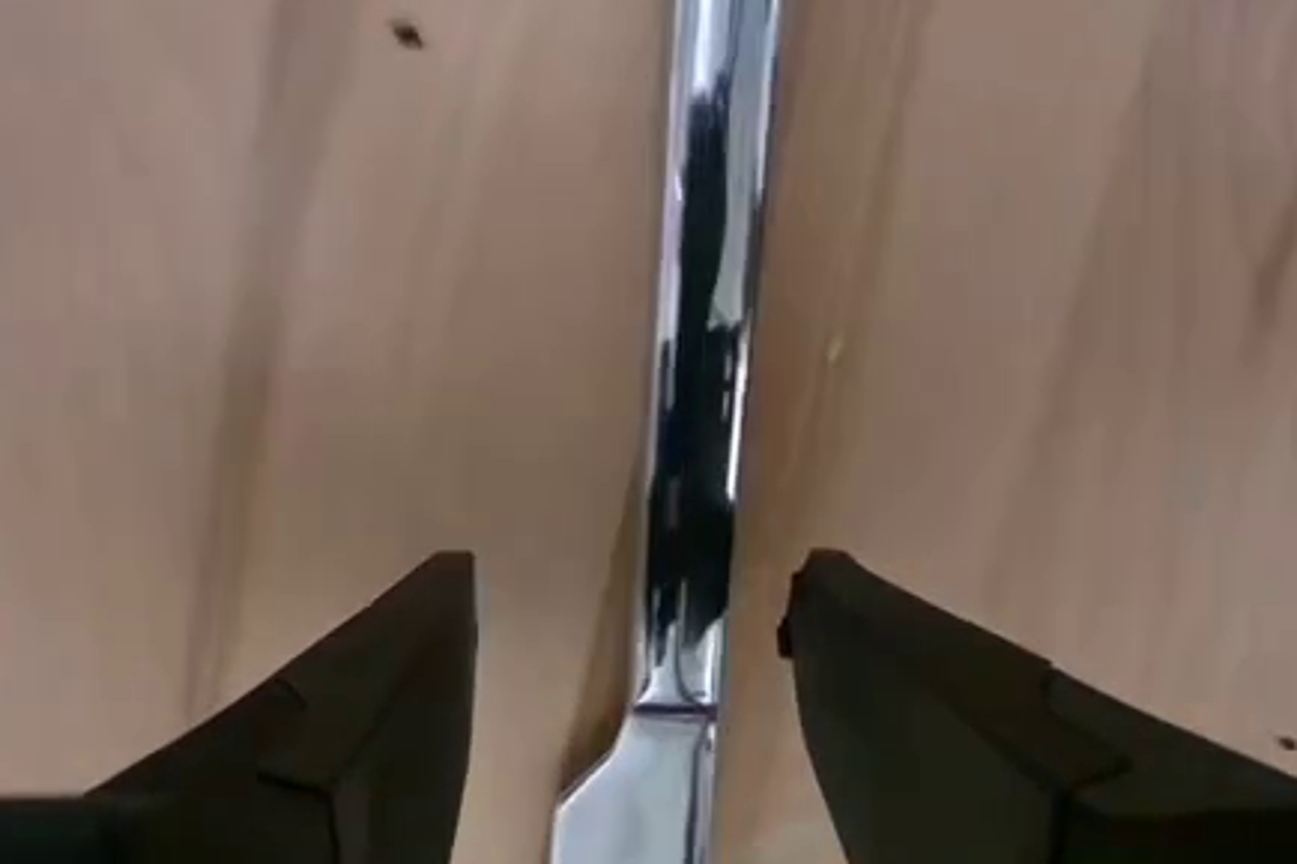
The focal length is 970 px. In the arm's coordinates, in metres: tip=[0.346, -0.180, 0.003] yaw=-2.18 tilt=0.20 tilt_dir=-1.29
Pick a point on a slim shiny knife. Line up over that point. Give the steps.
Slim shiny knife: pixel (694, 429)
Going straight down, the gripper lands at: (624, 589)
Gap right in the image ~ 0.007 m
Gap up in the image ~ 0.020 m
Image right, in the arm's axes = (cos(yaw), sin(yaw)) = (cos(-2.18), sin(-2.18)) = (-0.572, -0.820)
Image up, in the arm's axes = (-sin(yaw), cos(yaw)) = (0.820, -0.572)
Move = gap right * image right + gap up * image up = 0.007 * (-0.572, -0.820) + 0.020 * (0.820, -0.572) = (0.012, -0.017) m
Target = tip + move = (0.346, -0.180) + (0.012, -0.017) = (0.358, -0.197) m
Distance to move = sqrt(0.012**2 + (-0.017)**2) = 0.021 m
Already lined up (within 0.02 m)? 0.021 >= 0.02, so no
